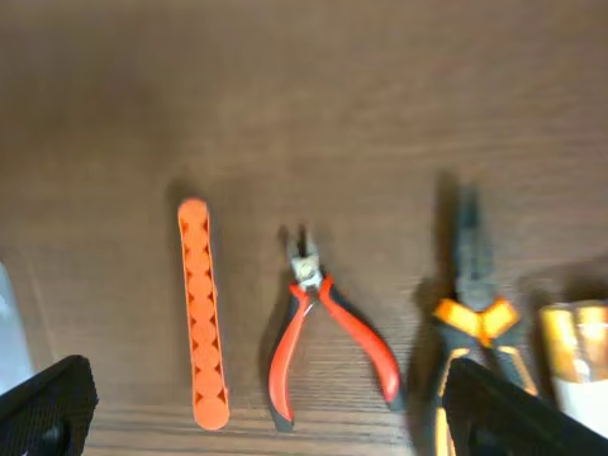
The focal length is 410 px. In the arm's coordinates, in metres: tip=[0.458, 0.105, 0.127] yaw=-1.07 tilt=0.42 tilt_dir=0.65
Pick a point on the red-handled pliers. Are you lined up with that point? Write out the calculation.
Red-handled pliers: at (314, 286)
Spot straight below the gripper: (282, 286)
Error right in the image ≈ 0.018 m
Error up in the image ≈ 0.000 m
Image right, in the arm's axes = (cos(yaw), sin(yaw)) = (cos(-1.07), sin(-1.07)) = (0.480, -0.877)
Image up, in the arm's axes = (-sin(yaw), cos(yaw)) = (0.877, 0.480)
Move = error right × image right + error up × image up = 0.018 × (0.480, -0.877) + 0.000 × (0.877, 0.480) = (0.009, -0.016) m
Target = tip + move = (0.458, 0.105) + (0.009, -0.016) = (0.467, 0.089) m
Length of the move = √(0.009² + (-0.016)²) = 0.018 m
Lined up (within 0.02 m)? 0.018 < 0.02, so yes
